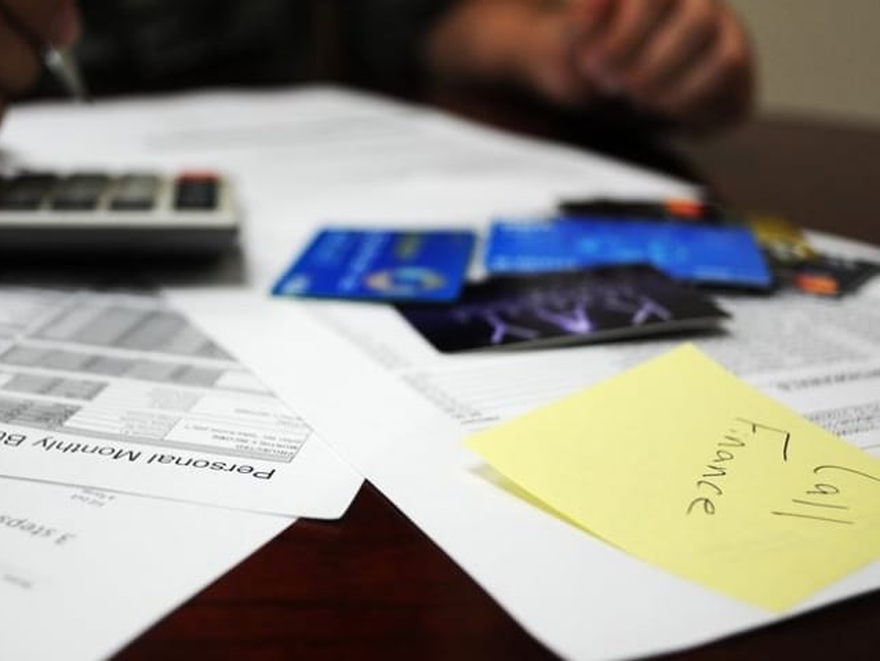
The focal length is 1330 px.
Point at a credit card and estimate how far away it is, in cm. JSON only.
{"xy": [563, 311], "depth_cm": 33.1}
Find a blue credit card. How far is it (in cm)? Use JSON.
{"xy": [629, 247], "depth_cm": 37.3}
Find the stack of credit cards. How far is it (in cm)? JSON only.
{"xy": [570, 273], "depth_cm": 35.3}
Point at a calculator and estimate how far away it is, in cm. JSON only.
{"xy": [62, 215], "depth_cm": 34.8}
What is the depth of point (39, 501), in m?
0.26
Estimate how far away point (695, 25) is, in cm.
47.6
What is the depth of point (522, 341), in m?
0.32
